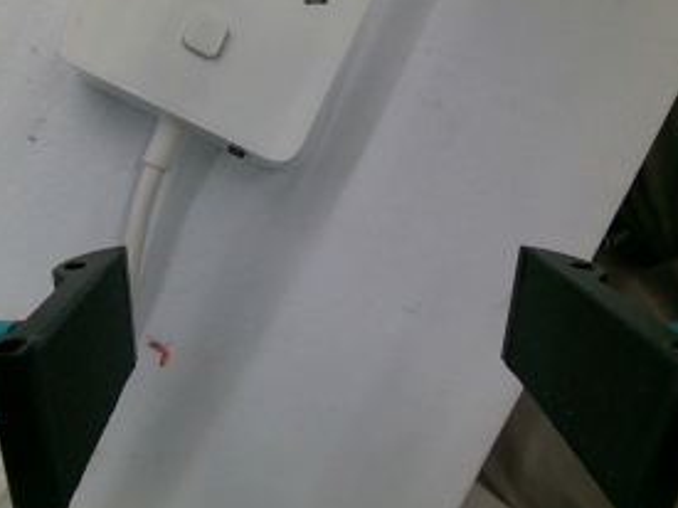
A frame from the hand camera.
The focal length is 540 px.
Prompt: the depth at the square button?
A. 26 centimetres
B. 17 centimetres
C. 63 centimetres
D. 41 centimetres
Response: B. 17 centimetres

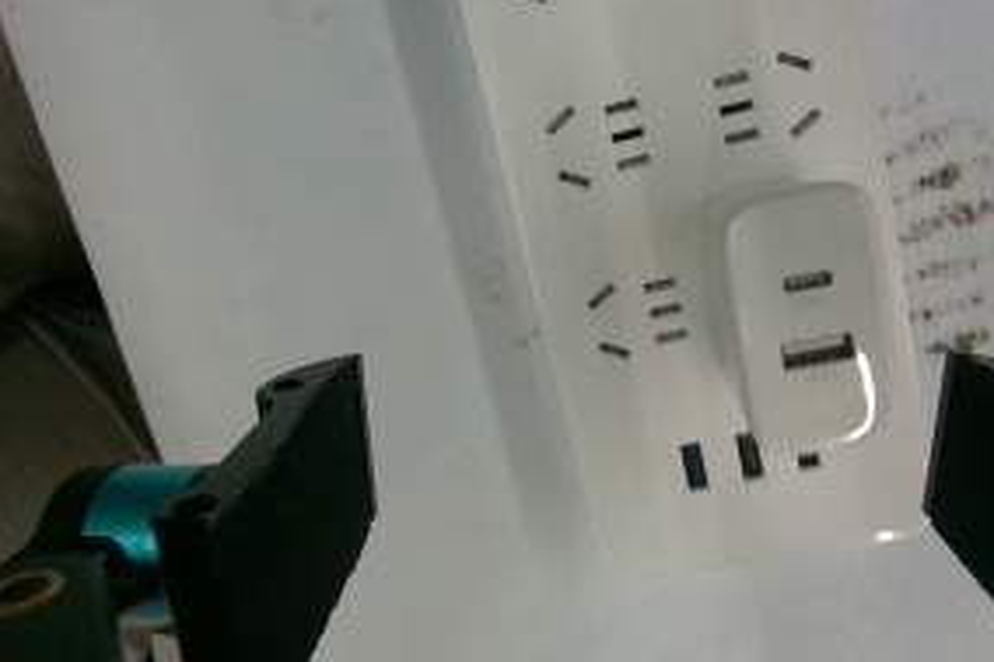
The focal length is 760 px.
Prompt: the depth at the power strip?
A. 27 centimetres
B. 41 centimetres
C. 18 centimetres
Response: C. 18 centimetres

